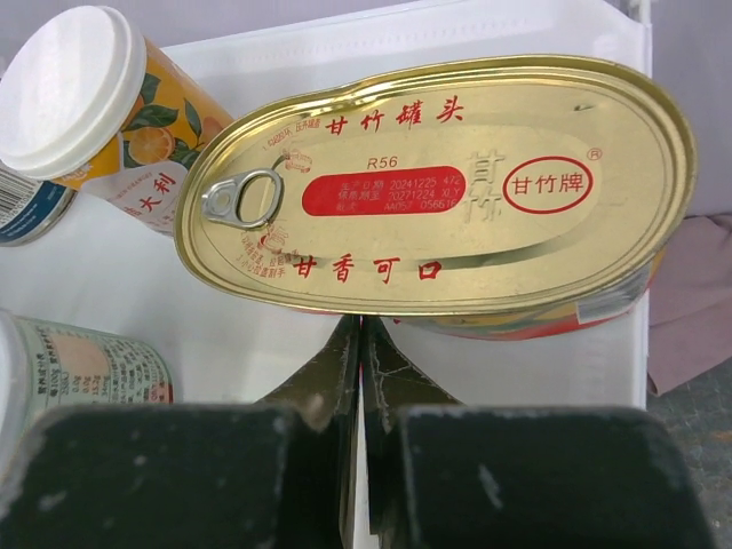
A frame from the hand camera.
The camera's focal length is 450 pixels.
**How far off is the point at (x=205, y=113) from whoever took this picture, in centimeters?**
The point at (x=205, y=113) is at a depth of 17.7 centimeters.

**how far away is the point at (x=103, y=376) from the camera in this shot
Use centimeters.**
The distance from the camera to the point at (x=103, y=376) is 14.9 centimeters.

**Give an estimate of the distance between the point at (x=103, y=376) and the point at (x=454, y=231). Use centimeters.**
Going straight from the point at (x=103, y=376) to the point at (x=454, y=231) covers 12.5 centimeters.

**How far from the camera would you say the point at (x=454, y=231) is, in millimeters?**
Seen from the camera, the point at (x=454, y=231) lies at a depth of 109 millimeters.

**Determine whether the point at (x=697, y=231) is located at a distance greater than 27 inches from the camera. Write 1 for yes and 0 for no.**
0

